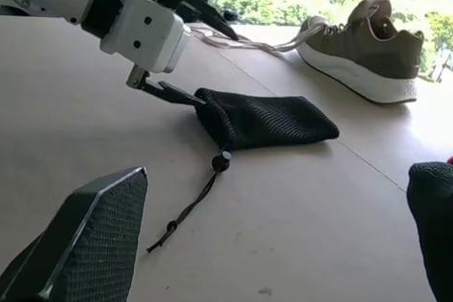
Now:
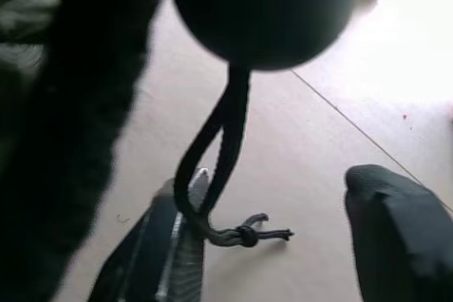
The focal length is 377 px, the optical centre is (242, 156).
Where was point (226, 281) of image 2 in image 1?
[324, 217]
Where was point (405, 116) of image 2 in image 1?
hidden
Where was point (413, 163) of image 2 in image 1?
hidden
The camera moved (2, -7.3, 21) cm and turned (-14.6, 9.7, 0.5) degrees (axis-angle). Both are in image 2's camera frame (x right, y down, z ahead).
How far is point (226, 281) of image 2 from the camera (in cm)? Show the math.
Match in image 1: (324, 217)
Lens distortion: small
Without the rotation = (324, 217) rotated by (14.6, -9.7, -0.5) degrees = (258, 119)
Shift in y = 119 - 281 = -162 px
Pixels from centre = 119 - 156 = -37 px
Depth = (focal length × move down - pixels from centre × move ahead) / shift = (377 × (-7.3) - (-37) × 21) / (-162) = (-2752.1 - (-777)) / (-162) = -1975.1 / (-162) = 12.2 cm
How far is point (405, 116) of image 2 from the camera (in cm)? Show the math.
Match in image 1: hidden, so can't triangulate
Depth ≈ 24.8 cm
